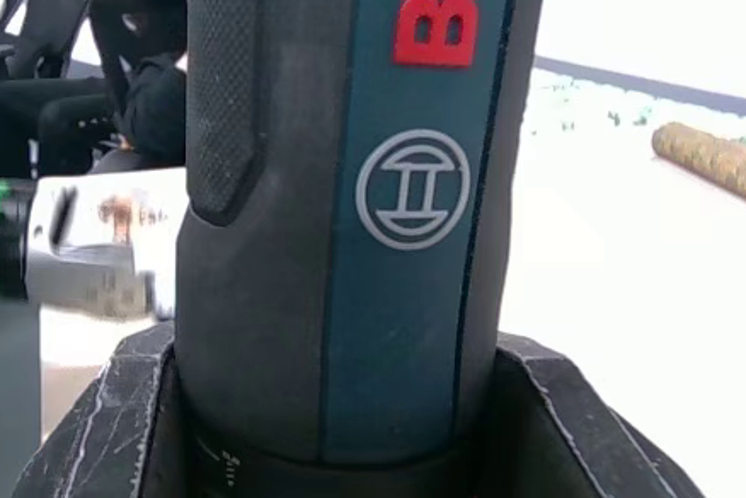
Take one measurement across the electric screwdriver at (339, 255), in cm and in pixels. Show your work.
True size ≈ 3.4 cm
Opposite edges: (177, 247), (504, 265)
Size in pixels = √((504 − 177)² + (265 − 247)²) = 327 px
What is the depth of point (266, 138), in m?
0.062
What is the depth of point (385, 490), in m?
0.071
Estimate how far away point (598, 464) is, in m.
0.062
